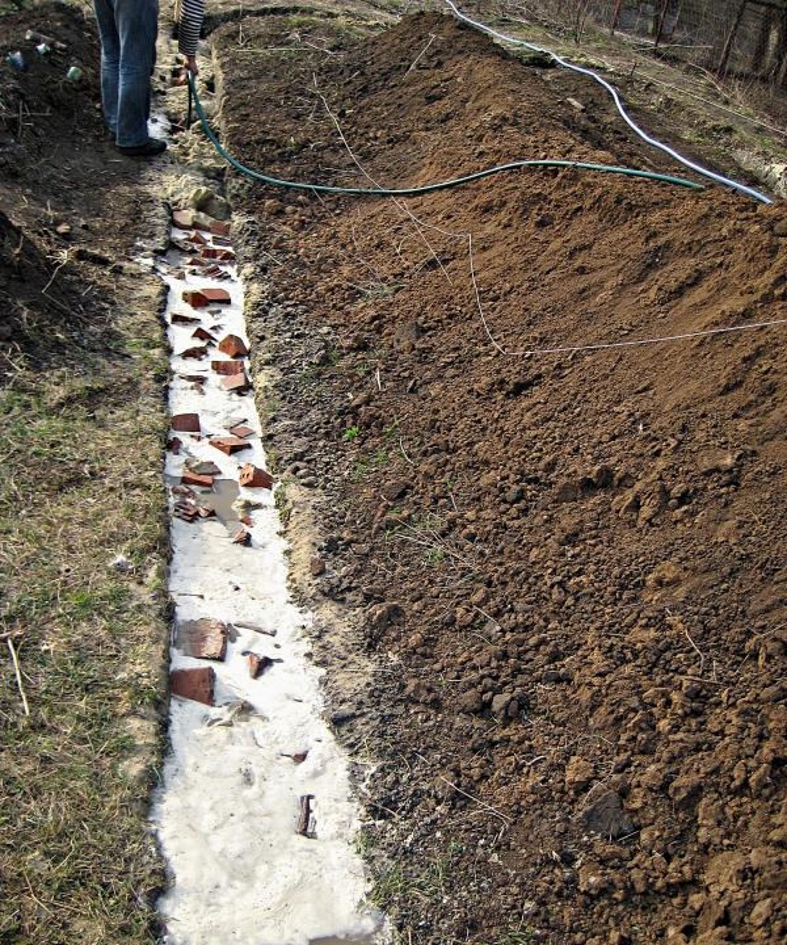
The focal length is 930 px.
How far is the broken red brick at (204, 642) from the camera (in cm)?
380.9
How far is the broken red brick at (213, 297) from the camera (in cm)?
604.3
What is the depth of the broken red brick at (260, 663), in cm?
375.1
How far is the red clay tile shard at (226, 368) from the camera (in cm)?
543.8
